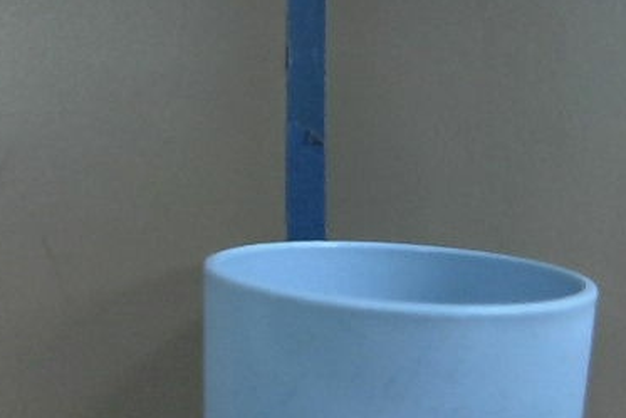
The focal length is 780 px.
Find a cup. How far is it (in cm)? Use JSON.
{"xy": [396, 385], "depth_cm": 13.4}
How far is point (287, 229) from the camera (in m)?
0.200
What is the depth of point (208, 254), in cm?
19.7
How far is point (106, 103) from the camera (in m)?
0.194
